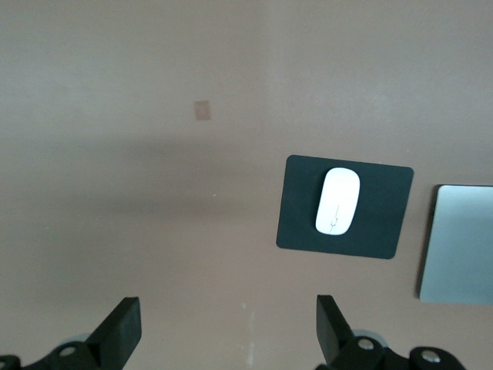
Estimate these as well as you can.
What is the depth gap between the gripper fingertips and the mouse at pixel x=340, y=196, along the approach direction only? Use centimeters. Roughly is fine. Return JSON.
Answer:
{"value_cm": 31}
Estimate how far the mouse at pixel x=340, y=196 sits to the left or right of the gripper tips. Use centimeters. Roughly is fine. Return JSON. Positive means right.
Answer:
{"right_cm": 15}
